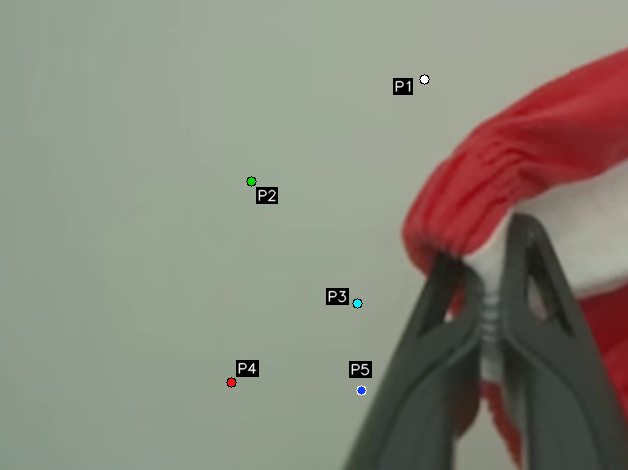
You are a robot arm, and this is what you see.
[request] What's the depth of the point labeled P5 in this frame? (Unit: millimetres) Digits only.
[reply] 387
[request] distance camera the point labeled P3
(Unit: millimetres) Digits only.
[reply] 372
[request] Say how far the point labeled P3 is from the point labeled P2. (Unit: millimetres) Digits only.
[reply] 88
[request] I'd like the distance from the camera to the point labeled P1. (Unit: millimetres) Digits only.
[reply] 345
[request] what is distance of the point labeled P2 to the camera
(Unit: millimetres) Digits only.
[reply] 352
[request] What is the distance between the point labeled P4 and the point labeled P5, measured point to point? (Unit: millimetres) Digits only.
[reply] 70
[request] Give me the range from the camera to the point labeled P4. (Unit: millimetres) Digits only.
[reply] 381
